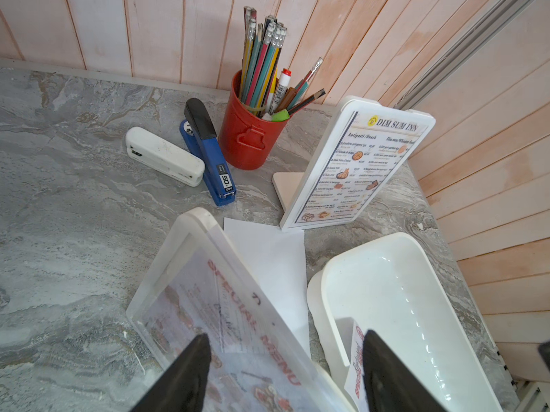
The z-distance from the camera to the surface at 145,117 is 37 cm.
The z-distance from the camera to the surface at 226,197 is 36 cm.
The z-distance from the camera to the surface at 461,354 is 36 cm.
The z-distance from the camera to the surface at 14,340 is 23 cm.
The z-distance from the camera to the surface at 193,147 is 37 cm.
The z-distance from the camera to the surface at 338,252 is 42 cm.
